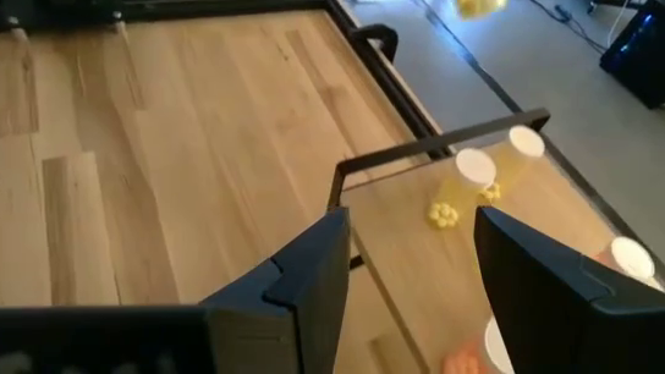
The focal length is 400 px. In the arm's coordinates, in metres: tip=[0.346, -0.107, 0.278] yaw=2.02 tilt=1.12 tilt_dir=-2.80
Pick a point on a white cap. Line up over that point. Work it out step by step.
White cap: at (527, 142)
Where the gripper would land: below the picture
Error right in the picture ~ 0.107 m
Error up in the picture ~ 0.128 m
Picture right, in the arm's axes = (cos(yaw), sin(yaw)) = (cos(2.02), sin(2.02)) = (-0.434, 0.901)
Picture up, in the arm's axes = (-sin(yaw), cos(yaw)) = (-0.901, -0.434)
Move = error right * picture right + error up * picture up = 0.107 * (-0.434, 0.901) + 0.128 * (-0.901, -0.434) = (-0.162, 0.041) m
Goal = tip + move = (0.346, -0.107) + (-0.162, 0.041) = (0.184, -0.066) m
Distance to move = sqrt((-0.162)**2 + 0.041**2) = 0.167 m
Lined up before moving (within 0.02 m)? 0.167 >= 0.02, so no
